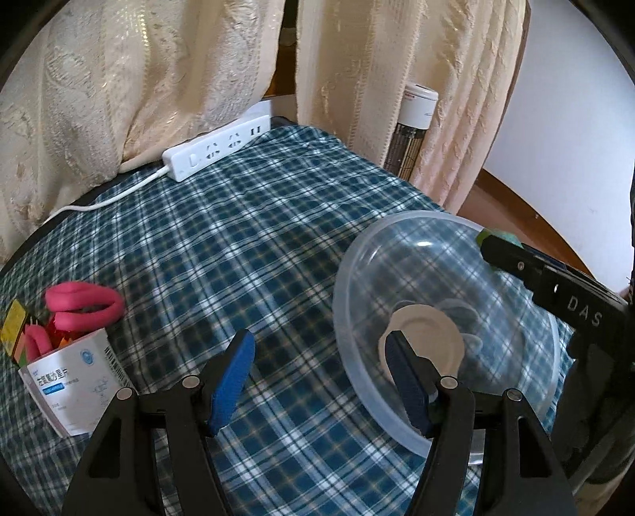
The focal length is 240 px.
Prompt: What's the z-distance of the white round lid at (x=429, y=337) from the camera?
[1] 7.3 centimetres
[2] 3.5 centimetres
[3] 15.1 centimetres
Response: [3] 15.1 centimetres

Prompt: What's the range from the camera to the white power strip at (x=216, y=147)?
[1] 58.5 centimetres
[2] 29.5 centimetres
[3] 116.0 centimetres
[4] 230.0 centimetres
Response: [2] 29.5 centimetres

Prompt: which one closer to camera, pixel (x=238, y=428) or pixel (x=299, y=158)?
[1] pixel (x=238, y=428)
[2] pixel (x=299, y=158)
Response: [1] pixel (x=238, y=428)

